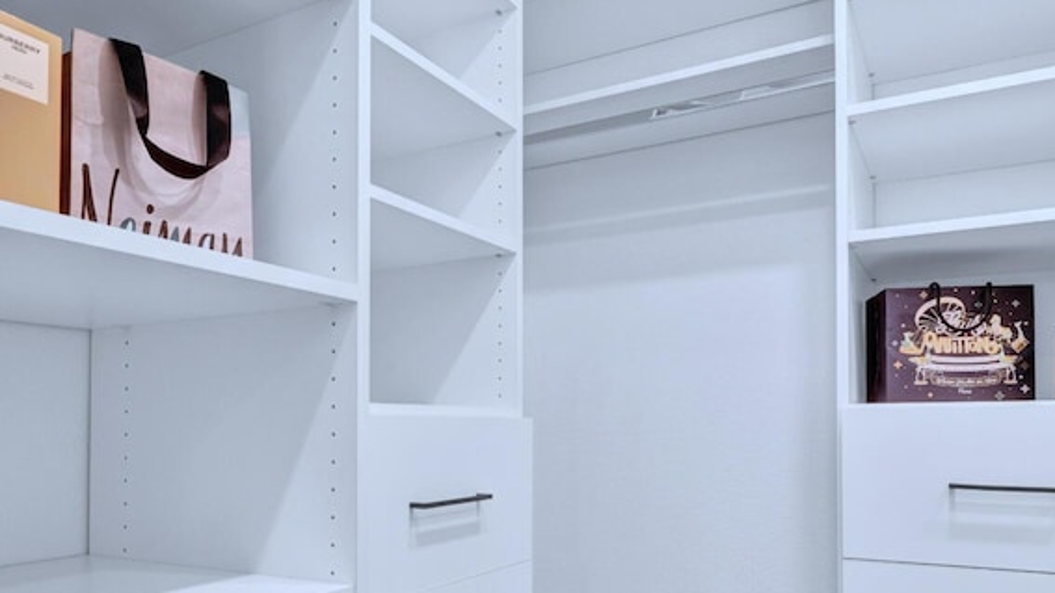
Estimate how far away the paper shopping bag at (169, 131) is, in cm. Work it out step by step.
Edges: (76, 31), (249, 258)
True size ≈ 31.2 cm
Apparent size = √((249 - 76)² + (258 - 31)²) = 285 px
Focal length ≈ 800 px
Depth = focal length · true size / apparent size = 800 · 31.2 / 285 = 87.6 cm
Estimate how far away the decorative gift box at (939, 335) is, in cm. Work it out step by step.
Edges: (865, 343), (1035, 343)
True size ≈ 32.0 cm
Apparent size = 1035 - 865 = 170 px
Depth = focal length · true size / apparent size = 800 · 32.0 / 170 = 150.6 cm
